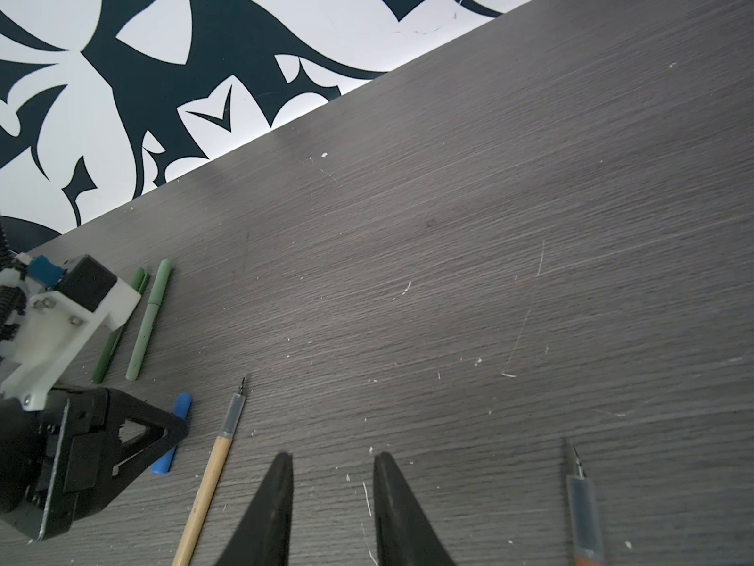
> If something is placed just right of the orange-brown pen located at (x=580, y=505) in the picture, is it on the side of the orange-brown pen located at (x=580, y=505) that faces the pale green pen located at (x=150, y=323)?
no
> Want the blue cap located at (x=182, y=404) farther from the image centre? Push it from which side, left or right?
right
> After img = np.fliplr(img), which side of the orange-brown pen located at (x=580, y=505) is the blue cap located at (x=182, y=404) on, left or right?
right
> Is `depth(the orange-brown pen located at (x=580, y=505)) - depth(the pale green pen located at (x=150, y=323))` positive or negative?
negative
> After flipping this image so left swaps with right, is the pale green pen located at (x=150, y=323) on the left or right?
right
